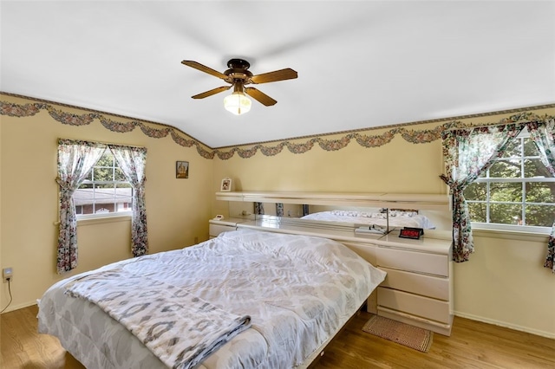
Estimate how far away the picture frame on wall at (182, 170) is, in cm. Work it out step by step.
Opposite edges: (182, 160), (182, 178)
Physical size ≈ 31.2 cm
Apparent size = 178 − 160 = 18 px
Focal length ≈ 260 px
Depth = focal length × physical size ÷ apparent size = 260 × 31.2 ÷ 18 = 450.7 cm
